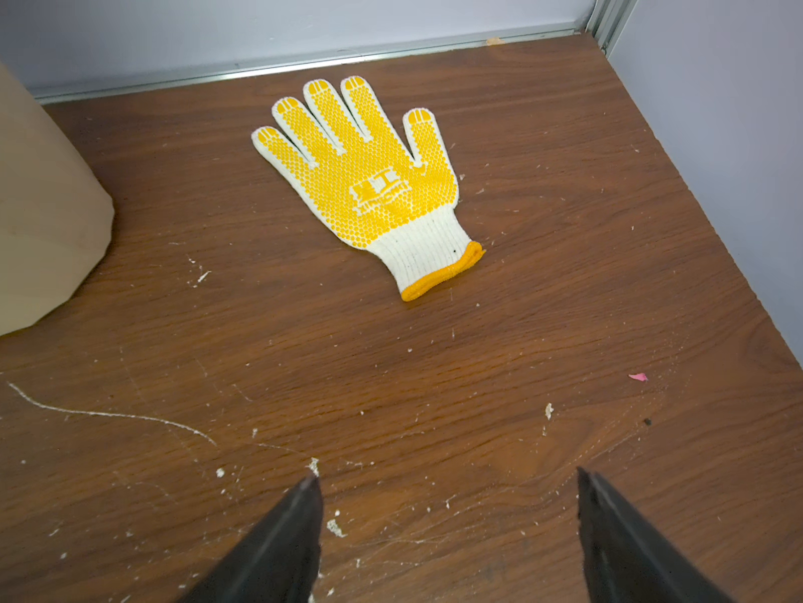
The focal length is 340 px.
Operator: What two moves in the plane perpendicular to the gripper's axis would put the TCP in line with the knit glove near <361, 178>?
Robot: 0.071 metres to the left, 0.048 metres up
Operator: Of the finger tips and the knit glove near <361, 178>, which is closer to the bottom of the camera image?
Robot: the finger tips
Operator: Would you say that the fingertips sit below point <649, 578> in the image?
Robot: no
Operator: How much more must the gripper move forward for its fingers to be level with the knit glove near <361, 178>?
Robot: about 0.246 metres
